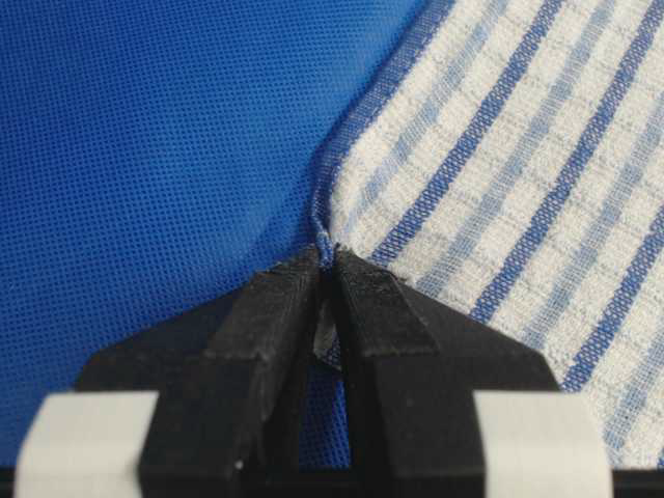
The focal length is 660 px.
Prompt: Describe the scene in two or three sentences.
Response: A black gripper with white patches on its sides reaches in from the bottom of the photo, its two fingertips close together at the corner of a piece of cloth. The cloth is off-white with dark and light blue stripes and a blue edge. It lies over a bright blue surface with a fine mesh-like texture.

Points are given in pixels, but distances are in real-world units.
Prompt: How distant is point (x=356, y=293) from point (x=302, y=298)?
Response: Between point (x=302, y=298) and point (x=356, y=293), the distance is 0.011 metres.

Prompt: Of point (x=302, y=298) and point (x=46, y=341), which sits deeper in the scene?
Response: As for point (x=302, y=298) and point (x=46, y=341), the farther away is point (x=46, y=341).

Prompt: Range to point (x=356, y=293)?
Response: The photo places point (x=356, y=293) at a depth of 0.120 metres.

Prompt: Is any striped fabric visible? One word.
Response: Yes

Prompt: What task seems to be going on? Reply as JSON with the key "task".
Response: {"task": "grasping a striped cloth by its corner"}

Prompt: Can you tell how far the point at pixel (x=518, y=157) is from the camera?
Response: Measured from the camera, the point at pixel (x=518, y=157) is 0.173 metres away.

